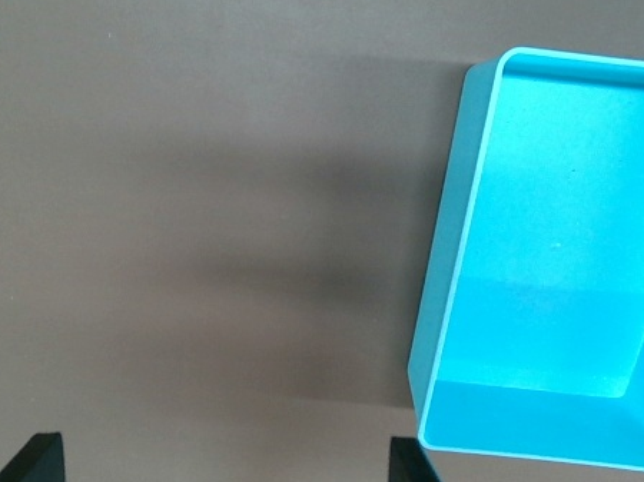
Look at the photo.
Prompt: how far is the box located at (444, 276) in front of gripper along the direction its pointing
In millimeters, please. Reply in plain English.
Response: The box located at (444, 276) is 289 millimetres ahead.

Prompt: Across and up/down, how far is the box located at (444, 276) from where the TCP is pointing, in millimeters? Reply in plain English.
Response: You'd go 157 millimetres right and 4 millimetres up.

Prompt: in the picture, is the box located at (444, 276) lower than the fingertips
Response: No.

